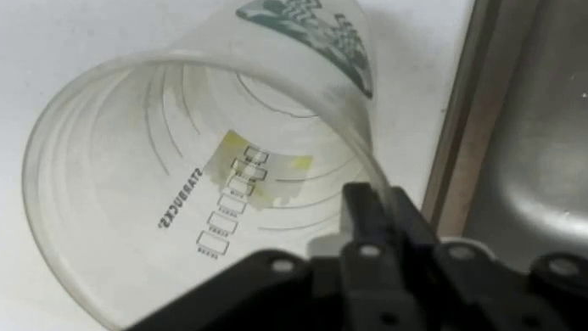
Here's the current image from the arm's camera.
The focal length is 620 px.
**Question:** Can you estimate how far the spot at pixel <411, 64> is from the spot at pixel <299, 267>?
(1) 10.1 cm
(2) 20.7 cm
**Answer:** 2

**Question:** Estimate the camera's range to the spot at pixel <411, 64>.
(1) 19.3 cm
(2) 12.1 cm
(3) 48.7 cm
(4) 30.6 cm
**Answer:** 4

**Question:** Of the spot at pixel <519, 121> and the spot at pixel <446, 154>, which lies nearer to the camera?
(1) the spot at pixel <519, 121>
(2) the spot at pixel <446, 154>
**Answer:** 2

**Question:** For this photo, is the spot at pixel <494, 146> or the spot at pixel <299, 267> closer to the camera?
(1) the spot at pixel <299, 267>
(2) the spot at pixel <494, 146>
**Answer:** 1

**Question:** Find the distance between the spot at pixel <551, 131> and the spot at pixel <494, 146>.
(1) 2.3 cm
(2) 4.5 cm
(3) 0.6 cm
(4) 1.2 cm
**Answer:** 2

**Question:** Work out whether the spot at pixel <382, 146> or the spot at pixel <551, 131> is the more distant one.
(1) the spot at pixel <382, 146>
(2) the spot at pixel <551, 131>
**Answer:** 2

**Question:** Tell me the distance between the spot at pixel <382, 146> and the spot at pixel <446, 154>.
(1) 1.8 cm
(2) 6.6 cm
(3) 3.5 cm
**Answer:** 3

